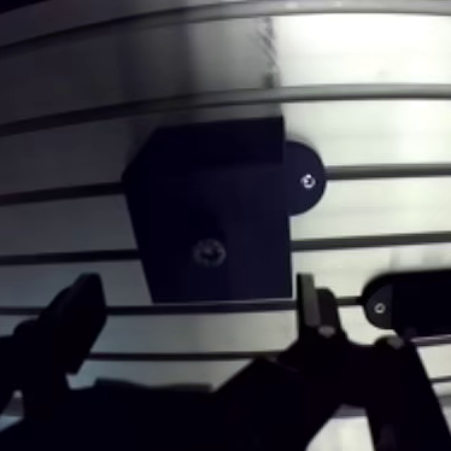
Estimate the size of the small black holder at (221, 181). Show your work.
True size: about 9.5 cm
Edges: (219, 122), (232, 299)
Size in the image = sqrt((232 - 219)^2 + (299 - 122)^2) = 177 px
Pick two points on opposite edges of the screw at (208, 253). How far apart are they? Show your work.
True size: about 1.5 cm
Edges: (193, 253), (226, 253)
Size in the image = 226 - 193 = 33 px
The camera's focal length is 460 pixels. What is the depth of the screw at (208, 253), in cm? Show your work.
Distance = focal length * true size / size in the image = 460 * 1.5 / 33 = 20.9 cm
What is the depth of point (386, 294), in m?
0.313
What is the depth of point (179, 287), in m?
0.230
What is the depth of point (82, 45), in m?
0.229
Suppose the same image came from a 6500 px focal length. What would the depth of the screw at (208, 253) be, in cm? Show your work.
Distance = focal length * true size / size in the image = 6500 * 1.5 / 33 = 295.5 cm
